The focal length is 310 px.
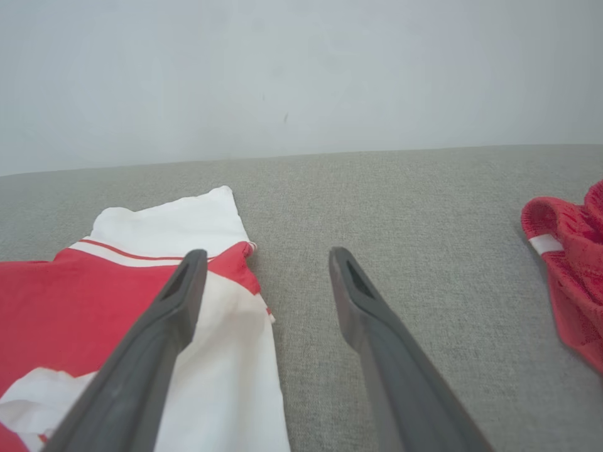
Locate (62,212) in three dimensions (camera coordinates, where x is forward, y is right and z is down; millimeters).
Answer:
(300, -246, -15)

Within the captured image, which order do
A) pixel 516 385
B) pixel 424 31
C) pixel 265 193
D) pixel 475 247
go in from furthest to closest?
pixel 424 31
pixel 265 193
pixel 475 247
pixel 516 385

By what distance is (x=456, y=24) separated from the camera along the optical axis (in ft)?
1.31

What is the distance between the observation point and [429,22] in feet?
1.33

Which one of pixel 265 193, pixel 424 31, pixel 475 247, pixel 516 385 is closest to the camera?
pixel 516 385

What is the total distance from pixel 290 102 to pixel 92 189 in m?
0.31

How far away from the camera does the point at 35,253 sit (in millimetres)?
252

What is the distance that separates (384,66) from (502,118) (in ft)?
0.58

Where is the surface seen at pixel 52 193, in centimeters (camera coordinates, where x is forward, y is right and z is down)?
(33.1, -28.3, -3.8)

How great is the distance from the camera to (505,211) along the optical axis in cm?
24.6

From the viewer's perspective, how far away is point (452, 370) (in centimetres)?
14.9

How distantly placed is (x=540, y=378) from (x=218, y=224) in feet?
0.75

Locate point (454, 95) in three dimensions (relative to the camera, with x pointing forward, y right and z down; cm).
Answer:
(44.5, 20.5, -17.6)

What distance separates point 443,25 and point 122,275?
454 mm

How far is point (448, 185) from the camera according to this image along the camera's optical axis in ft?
0.94

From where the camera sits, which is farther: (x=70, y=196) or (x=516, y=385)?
(x=70, y=196)

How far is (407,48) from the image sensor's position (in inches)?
16.77

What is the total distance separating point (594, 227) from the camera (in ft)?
0.60

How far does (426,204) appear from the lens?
0.26 m

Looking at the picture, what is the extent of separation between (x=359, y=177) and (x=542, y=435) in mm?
237

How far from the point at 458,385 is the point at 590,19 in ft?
1.50

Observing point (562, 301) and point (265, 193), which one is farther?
point (265, 193)

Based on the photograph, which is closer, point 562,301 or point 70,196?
point 562,301
